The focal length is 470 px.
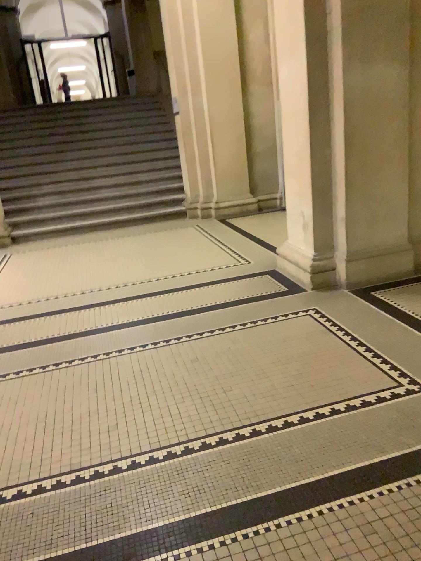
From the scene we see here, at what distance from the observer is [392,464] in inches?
72.1

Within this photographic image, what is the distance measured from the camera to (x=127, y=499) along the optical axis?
5.99 feet

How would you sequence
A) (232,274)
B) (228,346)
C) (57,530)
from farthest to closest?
1. (232,274)
2. (228,346)
3. (57,530)

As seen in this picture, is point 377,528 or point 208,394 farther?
point 208,394

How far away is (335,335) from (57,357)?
1.83m

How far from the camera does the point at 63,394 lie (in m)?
2.64

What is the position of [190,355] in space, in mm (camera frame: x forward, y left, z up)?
(2955, 119, -511)

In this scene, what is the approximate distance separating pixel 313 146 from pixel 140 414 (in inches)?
94.9

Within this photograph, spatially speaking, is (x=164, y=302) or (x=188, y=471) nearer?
(x=188, y=471)

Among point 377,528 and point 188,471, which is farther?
point 188,471

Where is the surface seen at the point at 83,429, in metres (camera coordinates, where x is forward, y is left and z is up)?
(2.29, 0.62, -0.76)

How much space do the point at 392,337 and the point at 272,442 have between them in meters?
1.22

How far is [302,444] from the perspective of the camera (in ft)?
6.63

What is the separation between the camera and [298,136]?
371 cm

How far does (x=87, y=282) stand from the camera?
460 centimetres

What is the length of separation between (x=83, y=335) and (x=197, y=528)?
78.9 inches

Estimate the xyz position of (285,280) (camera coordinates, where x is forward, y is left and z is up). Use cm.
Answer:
(401, -65, -5)

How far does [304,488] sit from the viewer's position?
5.80ft

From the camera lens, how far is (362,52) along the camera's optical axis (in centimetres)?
328

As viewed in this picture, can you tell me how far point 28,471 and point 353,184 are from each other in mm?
2850

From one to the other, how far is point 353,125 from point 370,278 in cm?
119

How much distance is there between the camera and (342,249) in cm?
364

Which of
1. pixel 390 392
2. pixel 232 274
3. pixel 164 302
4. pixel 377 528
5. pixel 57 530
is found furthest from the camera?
pixel 232 274
